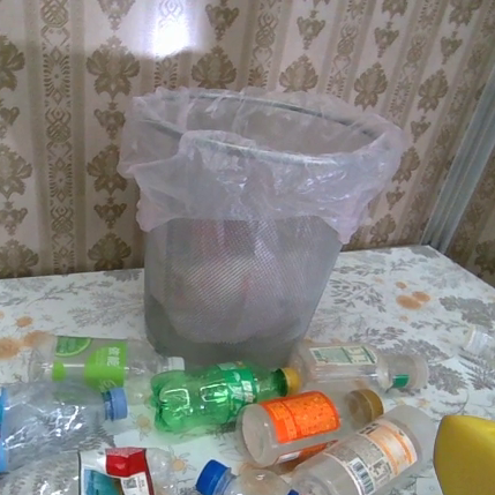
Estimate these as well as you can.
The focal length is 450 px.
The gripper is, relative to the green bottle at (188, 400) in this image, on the right.
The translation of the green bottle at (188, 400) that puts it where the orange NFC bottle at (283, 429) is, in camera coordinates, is 8.6 centimetres to the right, 1.7 centimetres down and 3.4 centimetres back.
